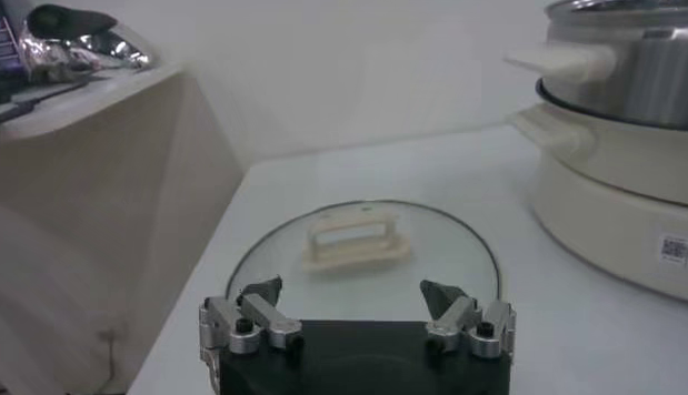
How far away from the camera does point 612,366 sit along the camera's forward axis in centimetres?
26.3

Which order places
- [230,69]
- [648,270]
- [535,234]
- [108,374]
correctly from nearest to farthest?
[648,270] < [535,234] < [230,69] < [108,374]

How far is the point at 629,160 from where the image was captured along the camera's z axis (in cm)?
27.5

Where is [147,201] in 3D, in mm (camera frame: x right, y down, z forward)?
(-416, 8, 764)

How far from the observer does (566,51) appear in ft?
0.905

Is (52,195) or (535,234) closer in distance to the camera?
(535,234)

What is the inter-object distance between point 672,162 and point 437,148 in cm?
38.6

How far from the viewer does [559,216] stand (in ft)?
1.195

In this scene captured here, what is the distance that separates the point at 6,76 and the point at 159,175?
281 mm

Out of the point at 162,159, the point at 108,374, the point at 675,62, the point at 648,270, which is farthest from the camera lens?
the point at 108,374

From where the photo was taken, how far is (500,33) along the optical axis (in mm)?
609

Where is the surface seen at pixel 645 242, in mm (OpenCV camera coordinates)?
(238, 36, 288)

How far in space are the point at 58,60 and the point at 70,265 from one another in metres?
0.519

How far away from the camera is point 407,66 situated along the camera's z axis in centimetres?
63.4

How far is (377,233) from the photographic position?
0.371 m

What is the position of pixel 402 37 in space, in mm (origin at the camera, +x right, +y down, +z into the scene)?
(99, -270, 612)

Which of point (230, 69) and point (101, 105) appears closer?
point (101, 105)

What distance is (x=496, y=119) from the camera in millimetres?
678

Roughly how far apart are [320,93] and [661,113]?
503mm

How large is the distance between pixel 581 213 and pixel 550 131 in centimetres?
8.4

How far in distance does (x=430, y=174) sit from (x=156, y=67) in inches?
18.56

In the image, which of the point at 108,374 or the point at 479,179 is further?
the point at 108,374

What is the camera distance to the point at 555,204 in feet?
1.215
